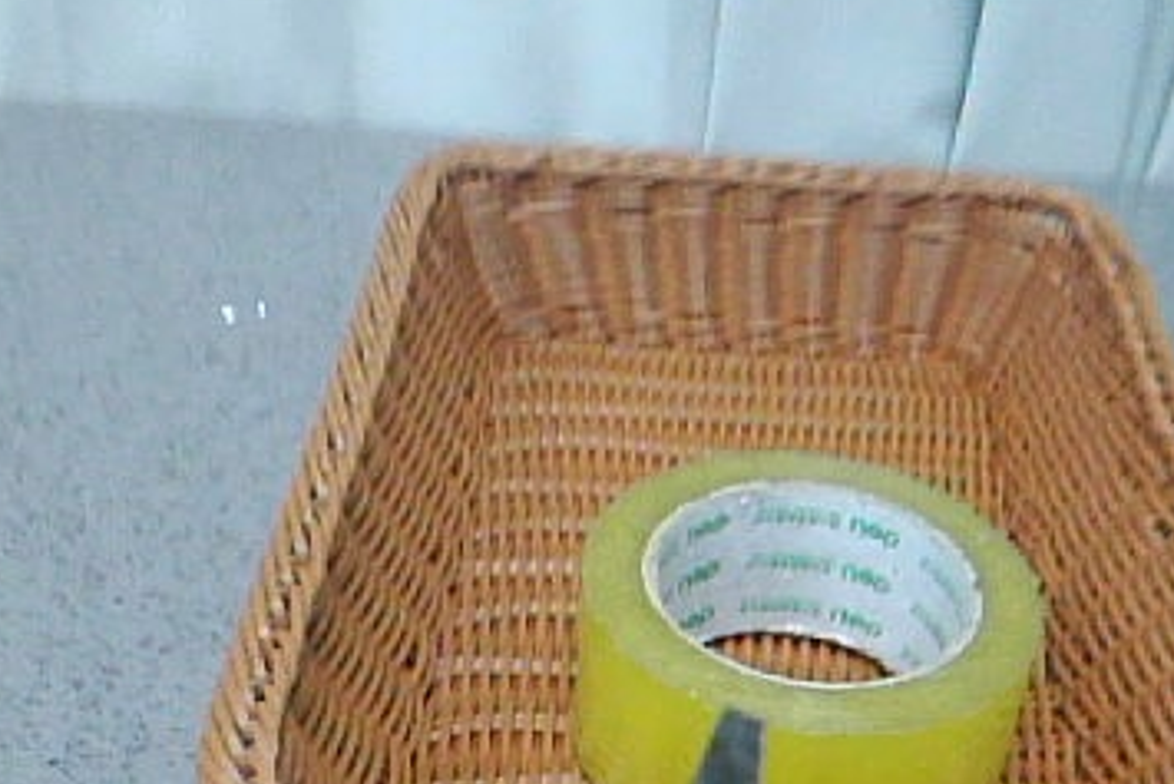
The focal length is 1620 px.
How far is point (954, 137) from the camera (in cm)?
74.8
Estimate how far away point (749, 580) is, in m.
0.427
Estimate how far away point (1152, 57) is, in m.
0.728
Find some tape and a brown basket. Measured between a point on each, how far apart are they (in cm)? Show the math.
Tape: at (788, 544), depth: about 42.4 cm
Brown basket: at (580, 319), depth: about 57.8 cm
Difference in the image plane: about 10.5 cm
Depth difference = 57.8 - 42.4 = 15.4 cm
Total distance = sqrt(difference in the image plane^2 + depth difference^2) = sqrt(10.5^2 + 15.4^2) = 18.6 cm
